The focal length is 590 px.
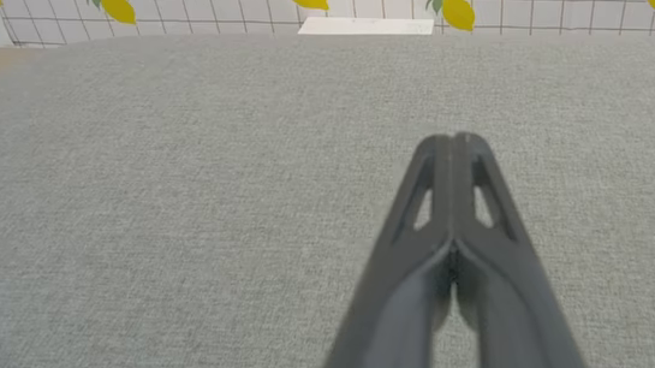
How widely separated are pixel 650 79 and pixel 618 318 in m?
0.199

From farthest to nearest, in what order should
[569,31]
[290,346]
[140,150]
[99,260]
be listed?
1. [569,31]
2. [140,150]
3. [99,260]
4. [290,346]

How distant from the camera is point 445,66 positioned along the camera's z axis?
40.2cm

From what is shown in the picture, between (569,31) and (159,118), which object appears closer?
(159,118)

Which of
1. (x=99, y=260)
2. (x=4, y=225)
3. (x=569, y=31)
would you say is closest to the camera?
(x=99, y=260)

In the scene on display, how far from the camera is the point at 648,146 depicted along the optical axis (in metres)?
0.298

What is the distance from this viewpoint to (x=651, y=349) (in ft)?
0.701

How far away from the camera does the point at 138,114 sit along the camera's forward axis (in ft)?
1.307

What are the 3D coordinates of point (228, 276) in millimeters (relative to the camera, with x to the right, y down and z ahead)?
(-43, 40, 279)

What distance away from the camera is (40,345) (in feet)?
0.883

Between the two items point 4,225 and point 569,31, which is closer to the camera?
point 4,225

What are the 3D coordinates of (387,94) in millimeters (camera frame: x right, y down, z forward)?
(39, -59, 377)

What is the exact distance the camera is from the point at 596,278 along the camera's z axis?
240mm

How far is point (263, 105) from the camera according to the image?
384 millimetres

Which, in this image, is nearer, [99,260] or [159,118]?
[99,260]

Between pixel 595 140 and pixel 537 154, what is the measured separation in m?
0.037

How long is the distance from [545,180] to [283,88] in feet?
0.623

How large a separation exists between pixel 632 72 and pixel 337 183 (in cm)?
21.7

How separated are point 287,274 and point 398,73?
182 millimetres

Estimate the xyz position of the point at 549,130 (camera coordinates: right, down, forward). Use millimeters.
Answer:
(126, -30, 320)

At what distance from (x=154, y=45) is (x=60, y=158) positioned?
0.155 meters

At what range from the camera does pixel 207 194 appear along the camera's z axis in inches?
12.72

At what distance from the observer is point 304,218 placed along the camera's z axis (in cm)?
29.8
